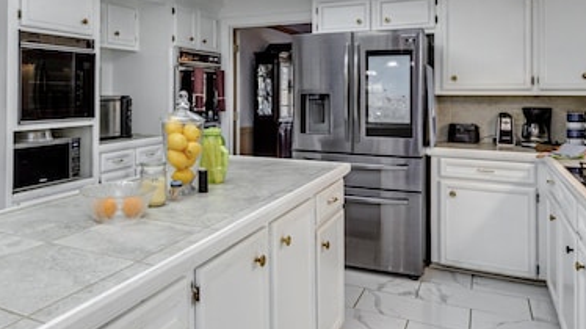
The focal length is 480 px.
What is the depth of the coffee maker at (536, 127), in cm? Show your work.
Edge pixels: (536, 106), (536, 144)
Real span ≈ 30.0 cm
Span in the image = 144 - 106 = 38 px
Distance from the camera = focal length * real span / span in the image = 480 * 30.0 / 38 = 378.9 cm
